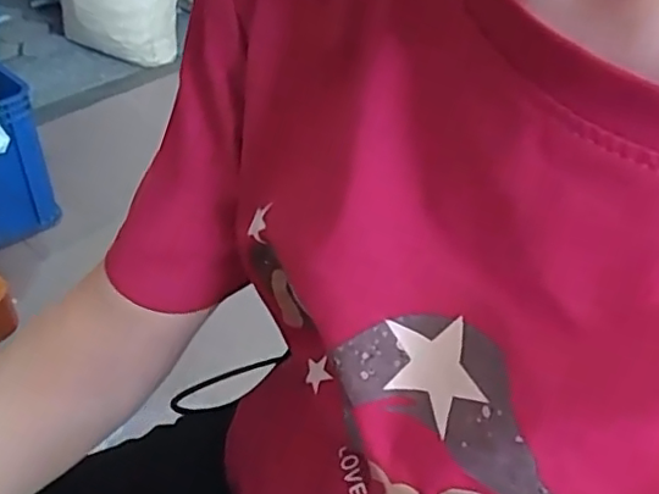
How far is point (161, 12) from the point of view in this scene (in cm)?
198.2

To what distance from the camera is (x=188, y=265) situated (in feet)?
1.03

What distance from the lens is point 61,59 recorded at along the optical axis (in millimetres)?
2049

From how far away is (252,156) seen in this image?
0.888ft

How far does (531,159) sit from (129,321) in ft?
0.76

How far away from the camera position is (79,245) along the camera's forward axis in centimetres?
141.1

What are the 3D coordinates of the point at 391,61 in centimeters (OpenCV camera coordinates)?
(1.7, -5.2, 19.8)

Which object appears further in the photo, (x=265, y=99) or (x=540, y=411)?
(x=265, y=99)

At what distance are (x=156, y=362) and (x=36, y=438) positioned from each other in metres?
0.08

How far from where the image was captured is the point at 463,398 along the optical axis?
21.3cm

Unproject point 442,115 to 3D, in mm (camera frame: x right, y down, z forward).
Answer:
(30, -35, 187)

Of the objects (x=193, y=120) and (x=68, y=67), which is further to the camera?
(x=68, y=67)

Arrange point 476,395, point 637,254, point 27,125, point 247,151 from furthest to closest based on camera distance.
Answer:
point 27,125
point 247,151
point 476,395
point 637,254

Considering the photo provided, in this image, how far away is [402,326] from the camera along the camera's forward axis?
0.739 ft

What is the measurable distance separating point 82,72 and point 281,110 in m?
1.91

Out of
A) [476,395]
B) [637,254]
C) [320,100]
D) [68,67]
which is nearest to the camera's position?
[637,254]

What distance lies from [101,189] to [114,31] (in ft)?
2.13

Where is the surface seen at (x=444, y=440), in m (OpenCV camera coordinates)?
(0.036, 0.062, 0.219)

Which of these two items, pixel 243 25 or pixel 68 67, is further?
pixel 68 67

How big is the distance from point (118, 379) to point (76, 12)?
1850 mm

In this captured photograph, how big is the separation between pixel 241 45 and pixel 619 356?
6.71 inches

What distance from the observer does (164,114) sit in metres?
1.77

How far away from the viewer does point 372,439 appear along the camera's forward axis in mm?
240
